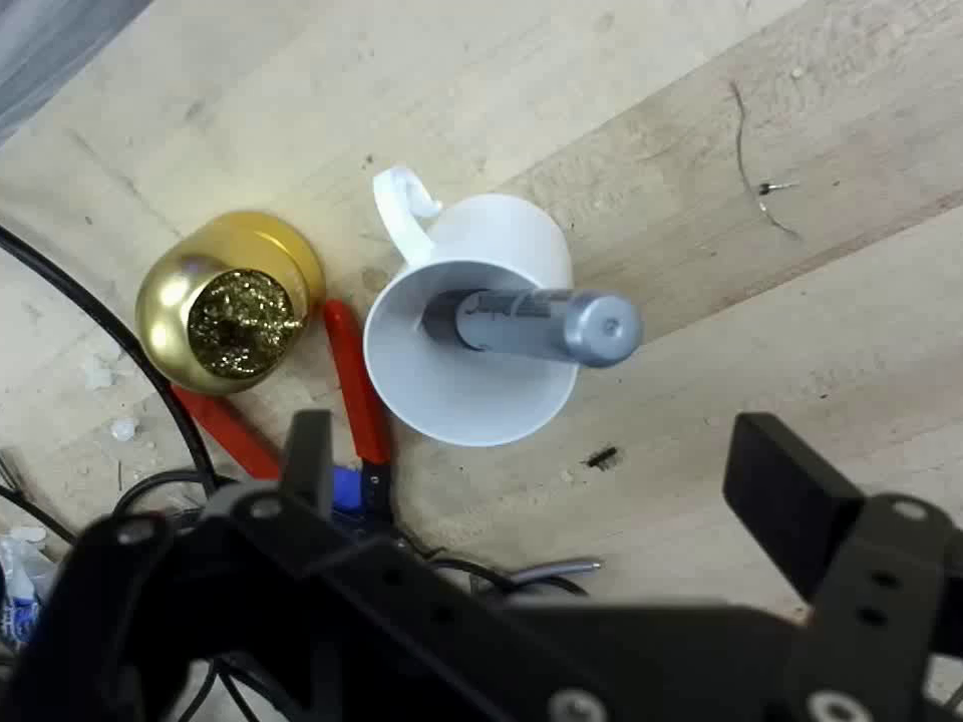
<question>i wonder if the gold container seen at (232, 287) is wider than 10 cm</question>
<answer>No.</answer>
